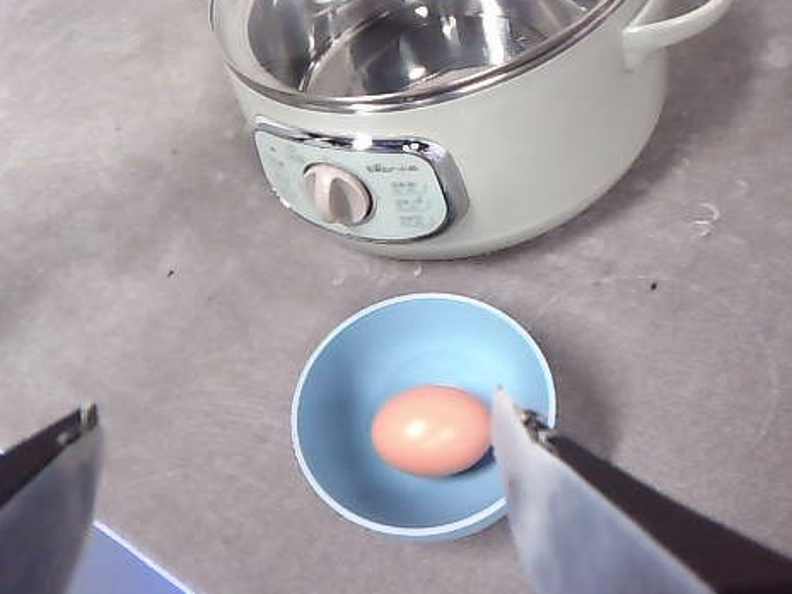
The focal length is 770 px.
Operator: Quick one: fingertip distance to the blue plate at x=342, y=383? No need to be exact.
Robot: 26 centimeters, roughly.
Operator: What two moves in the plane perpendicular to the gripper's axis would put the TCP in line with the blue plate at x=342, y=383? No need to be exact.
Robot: It's 2 centimeters to the right and 12 centimeters down.
